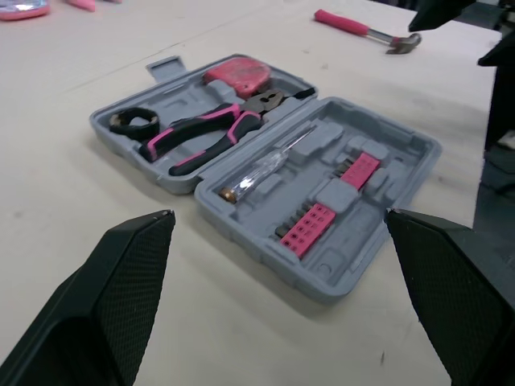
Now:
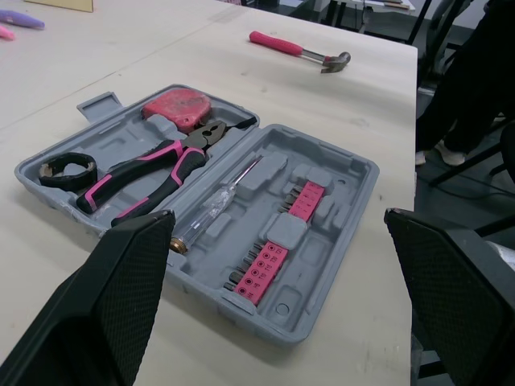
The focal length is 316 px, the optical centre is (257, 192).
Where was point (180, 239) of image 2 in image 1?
[231, 190]
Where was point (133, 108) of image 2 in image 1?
[196, 73]
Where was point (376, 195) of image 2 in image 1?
[435, 175]
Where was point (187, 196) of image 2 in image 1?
[241, 154]
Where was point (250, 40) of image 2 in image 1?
[315, 19]
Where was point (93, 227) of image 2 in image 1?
[152, 172]
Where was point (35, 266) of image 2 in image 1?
[100, 201]
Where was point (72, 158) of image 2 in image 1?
[138, 112]
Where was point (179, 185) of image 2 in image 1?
[233, 143]
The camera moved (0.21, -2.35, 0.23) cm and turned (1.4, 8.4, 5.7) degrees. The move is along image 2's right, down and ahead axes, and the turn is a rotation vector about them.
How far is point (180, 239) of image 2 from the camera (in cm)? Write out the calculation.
Match in image 1: (231, 190)
Lens distortion: small
Corrected for the turn = (231, 190) rotated by (-1.4, -8.4, -5.7) degrees = (184, 203)
Shift in y = 203 − 239 = -36 px
Pixels from centre = 203 − 192 = 11 px
Depth = (focal length × move down − pixels from centre × move ahead) ÷ shift = (316 × (-2.35) − 11 × 0.23) ÷ (-36) = (-742.6 − 2.53) ÷ (-36) = -745.13 ÷ (-36) = 20.7 cm
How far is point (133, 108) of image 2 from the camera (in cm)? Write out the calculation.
Match in image 1: (196, 73)
Lens distortion: small
Corrected for the turn = (196, 73) rotated by (-1.4, -8.4, -5.7) degrees = (135, 86)
Shift in y = 86 − 108 = -22 px
Pixels from centre = 86 − 192 = -106 px
Depth = (focal length × move down − pixels from centre × move ahead) ÷ shift = (316 × (-2.35) − (-106) × 0.23) ÷ (-22) = (-742.6 − (-24.38)) ÷ (-22) = -718.22 ÷ (-22) = 32.6 cm
